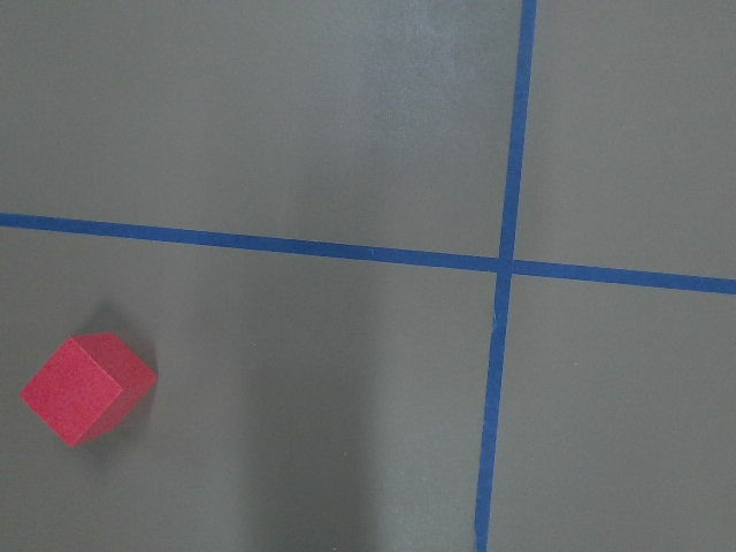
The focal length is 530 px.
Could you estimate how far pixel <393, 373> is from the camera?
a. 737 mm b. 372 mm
b
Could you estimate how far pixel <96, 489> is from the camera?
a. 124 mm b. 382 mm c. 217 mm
b
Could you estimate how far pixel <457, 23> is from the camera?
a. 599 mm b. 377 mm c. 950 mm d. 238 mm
b
